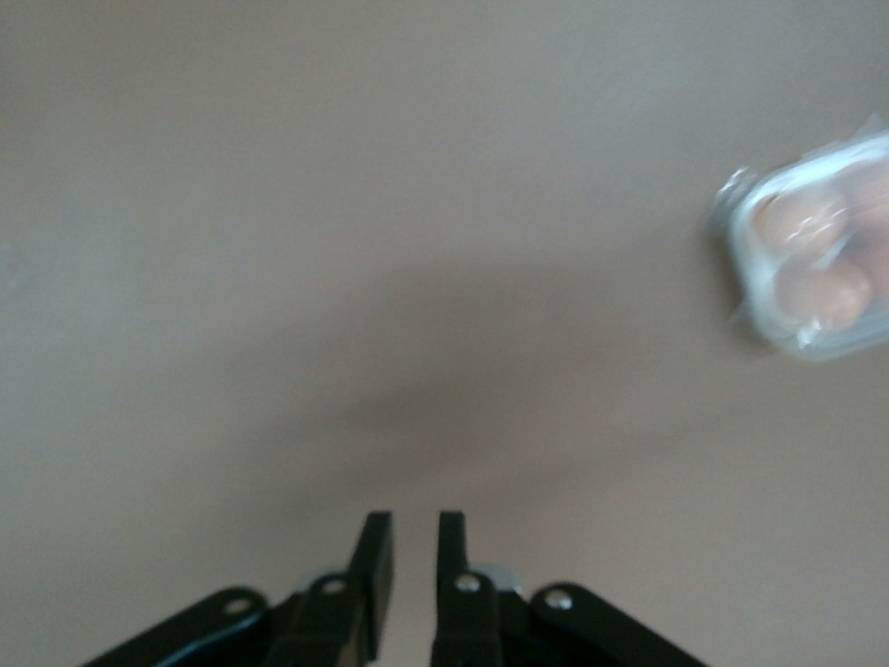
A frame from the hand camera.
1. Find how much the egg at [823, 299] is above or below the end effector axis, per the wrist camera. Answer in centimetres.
Up: 7.2 cm
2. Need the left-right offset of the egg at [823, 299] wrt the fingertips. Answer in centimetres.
Right: 23.7 cm
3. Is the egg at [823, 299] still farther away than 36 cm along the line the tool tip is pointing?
No
